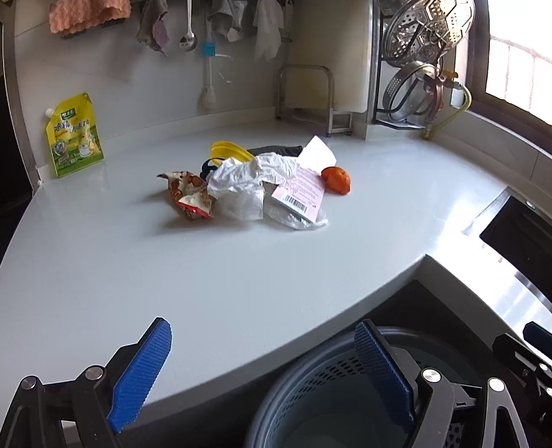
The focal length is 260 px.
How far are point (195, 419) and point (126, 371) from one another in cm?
17.8

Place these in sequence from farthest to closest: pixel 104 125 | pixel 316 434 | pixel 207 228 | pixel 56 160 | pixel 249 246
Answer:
pixel 104 125 → pixel 56 160 → pixel 316 434 → pixel 207 228 → pixel 249 246

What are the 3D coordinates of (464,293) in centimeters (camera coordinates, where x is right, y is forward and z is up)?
(19.3, 20.4, -6.4)

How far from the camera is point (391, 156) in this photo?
0.492m

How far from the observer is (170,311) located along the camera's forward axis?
0.176 meters

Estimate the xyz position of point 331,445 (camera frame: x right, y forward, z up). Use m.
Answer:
(0.099, 0.302, -0.361)

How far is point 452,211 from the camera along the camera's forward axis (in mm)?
322

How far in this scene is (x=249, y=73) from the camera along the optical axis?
24.09 inches

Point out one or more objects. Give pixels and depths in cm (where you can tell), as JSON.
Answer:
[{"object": "yellow-green pouch", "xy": [72, 137], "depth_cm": 42.7}, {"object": "metal rack", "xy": [330, 103], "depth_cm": 52.2}, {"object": "white counter", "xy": [179, 273], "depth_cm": 21.0}, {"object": "grey perforated bin", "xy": [305, 386]}]

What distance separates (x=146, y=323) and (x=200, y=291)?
0.168 ft

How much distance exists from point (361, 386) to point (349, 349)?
111 millimetres

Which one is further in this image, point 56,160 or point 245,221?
point 56,160

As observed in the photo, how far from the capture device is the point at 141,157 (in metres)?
0.472

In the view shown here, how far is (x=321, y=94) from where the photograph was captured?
21.27 inches

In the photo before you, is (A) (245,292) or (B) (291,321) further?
(A) (245,292)

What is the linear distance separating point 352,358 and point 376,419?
201 millimetres

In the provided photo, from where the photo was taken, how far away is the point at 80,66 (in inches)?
14.59

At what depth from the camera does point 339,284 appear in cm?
20.6
